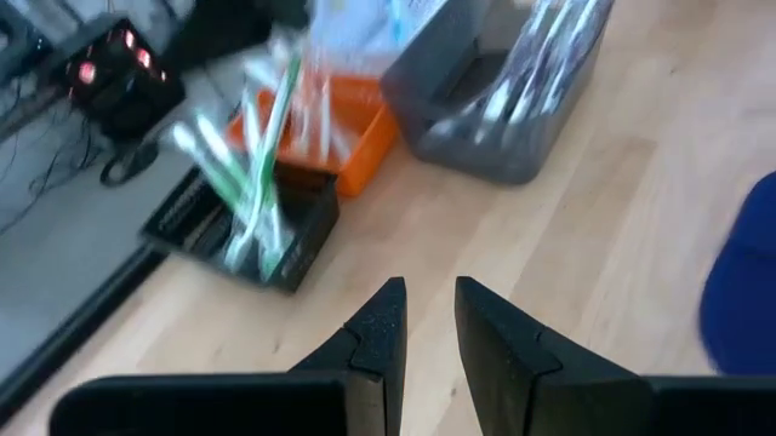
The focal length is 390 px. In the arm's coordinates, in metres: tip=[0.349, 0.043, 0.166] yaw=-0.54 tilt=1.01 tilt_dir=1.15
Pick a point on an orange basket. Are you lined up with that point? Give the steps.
Orange basket: at (364, 145)
Going straight down, the gripper lands at: (461, 417)
Offset right in the image: about -0.058 m
Offset up in the image: about 0.203 m
Image right, in the arm's axes = (cos(yaw), sin(yaw)) = (cos(-0.54), sin(-0.54)) = (0.858, -0.514)
Image up, in the arm's axes = (-sin(yaw), cos(yaw)) = (0.514, 0.858)
Move = offset right * image right + offset up * image up = -0.058 * (0.858, -0.514) + 0.203 * (0.514, 0.858) = (0.055, 0.204) m
New position = tip + move = (0.349, 0.043) + (0.055, 0.204) = (0.404, 0.247) m
Distance to move = sqrt(0.055^2 + 0.204^2) = 0.211 m
Lined up (within 0.02 m)? 0.211 >= 0.02, so no
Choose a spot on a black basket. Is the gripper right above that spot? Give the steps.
Black basket: at (297, 247)
Going straight down, the gripper lands at: (461, 417)
Offset right in the image: about -0.111 m
Offset up in the image: about 0.115 m
Image right, in the arm's axes = (cos(yaw), sin(yaw)) = (cos(-0.54), sin(-0.54)) = (0.858, -0.514)
Image up, in the arm's axes = (-sin(yaw), cos(yaw)) = (0.514, 0.858)
Move = offset right * image right + offset up * image up = -0.111 * (0.858, -0.514) + 0.115 * (0.514, 0.858) = (-0.036, 0.156) m
New position = tip + move = (0.349, 0.043) + (-0.036, 0.156) = (0.313, 0.199) m
Distance to move = sqrt((-0.036)^2 + 0.156^2) = 0.160 m
Lined up (within 0.02 m)? 0.160 >= 0.02, so no
